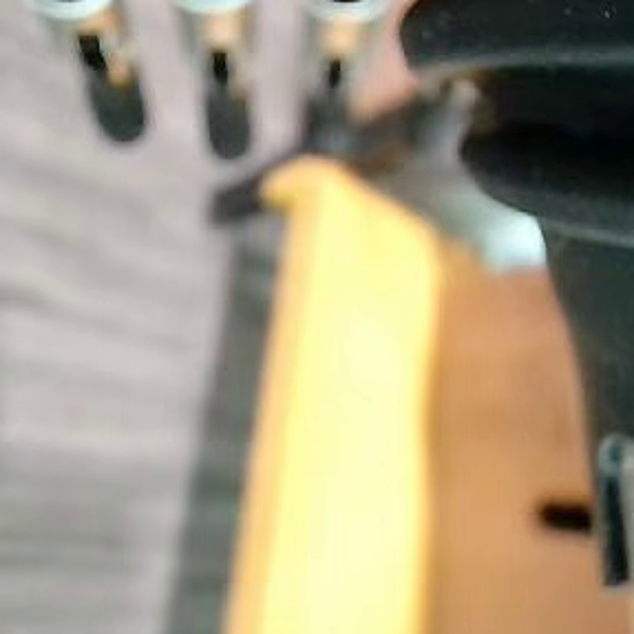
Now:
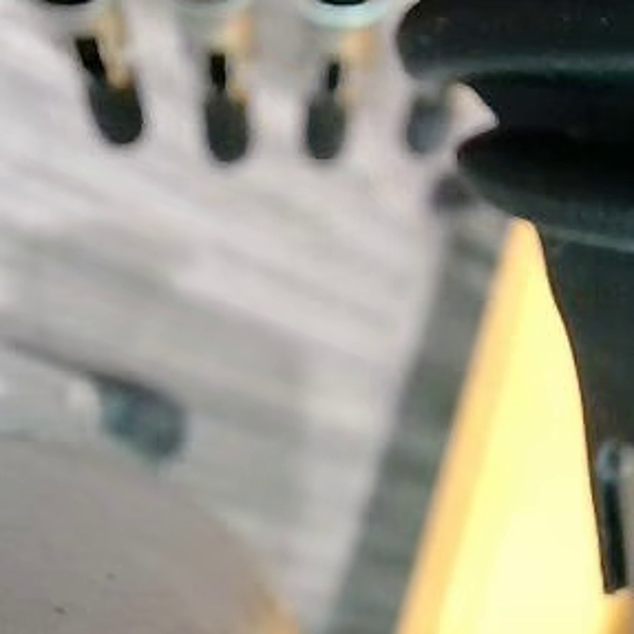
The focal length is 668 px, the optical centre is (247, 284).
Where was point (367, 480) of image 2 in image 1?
[175, 512]
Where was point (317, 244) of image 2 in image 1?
[93, 274]
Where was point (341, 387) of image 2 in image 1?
[137, 420]
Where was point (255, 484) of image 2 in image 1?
[53, 542]
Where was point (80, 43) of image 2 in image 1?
on the gripper
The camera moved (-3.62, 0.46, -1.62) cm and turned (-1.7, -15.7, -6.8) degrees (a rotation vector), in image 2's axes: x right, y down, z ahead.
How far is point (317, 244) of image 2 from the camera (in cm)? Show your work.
Same point in image 1: (93, 274)
Lens distortion: small
Without the rotation = (93, 274) rotated by (1.7, 15.7, 6.8) degrees = (282, 248)
Shift in x = 282 - 317 = -35 px
Pixels from centre = 282 - 247 = 35 px
Depth = (focal length * move right - pixels from centre * move ahead) / shift = (668 * (-3.62) - 35 * (-1.62)) / (-35) = (-2418.16 - (-56.7)) / (-35) = -2361.46 / (-35) = 67.5 cm
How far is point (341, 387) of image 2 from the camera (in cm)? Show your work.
Same point in image 1: (137, 420)
Lens distortion: small
Without the rotation = (137, 420) rotated by (1.7, 15.7, 6.8) degrees = (307, 395)
Shift in x = 307 - 341 = -34 px
Pixels from centre = 307 - 247 = 60 px
Depth = (focal length * move right - pixels from centre * move ahead) / shift = (668 * (-3.62) - 60 * (-1.62)) / (-34) = (-2418.16 - (-97.2)) / (-34) = -2320.96 / (-34) = 68.3 cm
